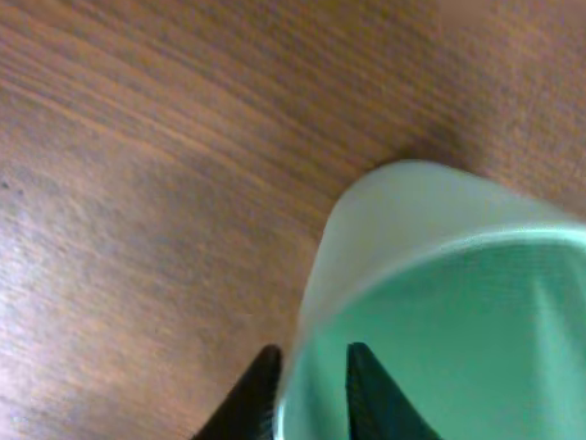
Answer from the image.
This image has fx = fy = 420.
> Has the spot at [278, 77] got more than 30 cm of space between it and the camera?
no
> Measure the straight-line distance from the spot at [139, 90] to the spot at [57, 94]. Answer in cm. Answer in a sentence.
It comes to 2.7 cm.
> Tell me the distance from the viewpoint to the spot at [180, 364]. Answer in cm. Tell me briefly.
17.3 cm.
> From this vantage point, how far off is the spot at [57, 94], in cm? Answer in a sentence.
The camera is 13.8 cm from the spot at [57, 94].
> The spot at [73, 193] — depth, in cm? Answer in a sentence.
The camera is 15.0 cm from the spot at [73, 193].
